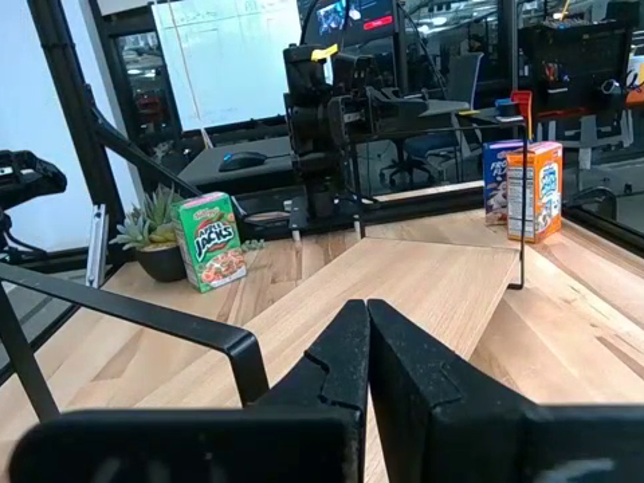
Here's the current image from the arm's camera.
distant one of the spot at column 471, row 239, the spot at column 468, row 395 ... spot at column 471, row 239
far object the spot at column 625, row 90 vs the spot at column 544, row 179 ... spot at column 625, row 90
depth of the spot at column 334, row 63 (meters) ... 0.604
